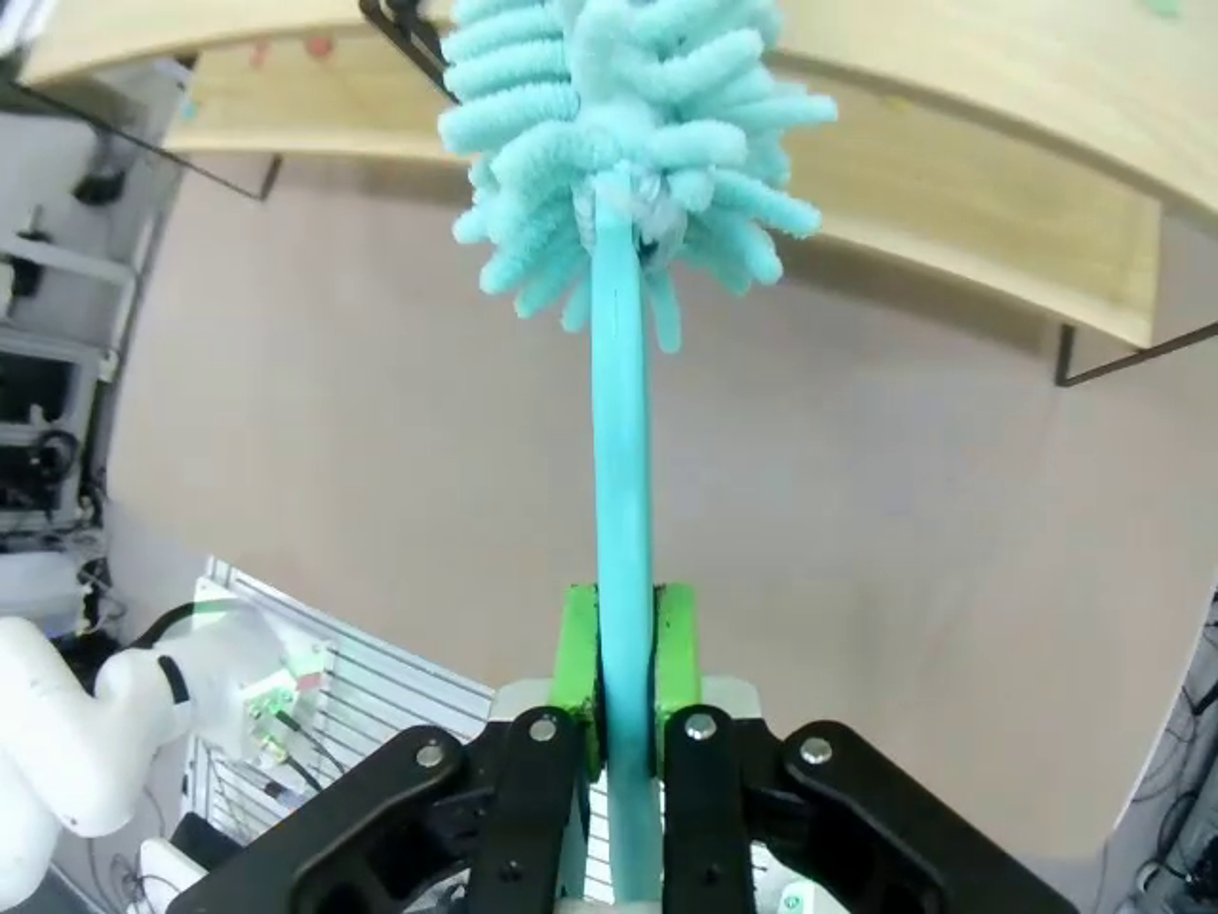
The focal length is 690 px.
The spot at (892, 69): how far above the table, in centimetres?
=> 33.9 centimeters
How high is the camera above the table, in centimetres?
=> 55.2 centimeters
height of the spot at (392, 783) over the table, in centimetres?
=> 47.2 centimeters
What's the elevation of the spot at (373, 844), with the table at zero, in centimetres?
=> 47.8 centimeters
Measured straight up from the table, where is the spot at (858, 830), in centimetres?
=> 46.4 centimeters
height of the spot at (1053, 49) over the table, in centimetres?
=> 33.9 centimeters
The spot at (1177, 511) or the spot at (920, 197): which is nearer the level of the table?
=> the spot at (1177, 511)
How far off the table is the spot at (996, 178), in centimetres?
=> 15.9 centimeters
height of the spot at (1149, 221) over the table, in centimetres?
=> 16.1 centimeters
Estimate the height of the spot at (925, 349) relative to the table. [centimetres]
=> 0.0 centimeters
